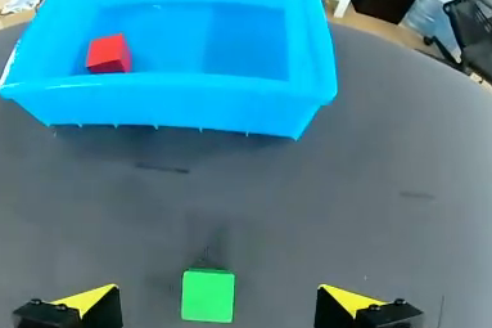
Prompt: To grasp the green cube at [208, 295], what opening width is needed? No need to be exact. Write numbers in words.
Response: thirty millimetres

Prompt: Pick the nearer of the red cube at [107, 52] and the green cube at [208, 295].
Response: the green cube

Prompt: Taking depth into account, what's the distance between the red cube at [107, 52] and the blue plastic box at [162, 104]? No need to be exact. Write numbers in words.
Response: eighty millimetres

